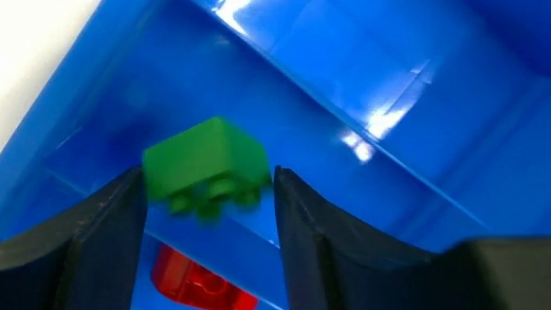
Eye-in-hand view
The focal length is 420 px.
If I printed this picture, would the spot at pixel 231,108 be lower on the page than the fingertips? no
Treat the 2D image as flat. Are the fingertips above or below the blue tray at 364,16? below
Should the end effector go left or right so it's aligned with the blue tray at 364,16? right
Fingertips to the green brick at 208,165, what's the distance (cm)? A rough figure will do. 2 centimeters
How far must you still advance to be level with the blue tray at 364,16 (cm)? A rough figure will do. 9 centimeters
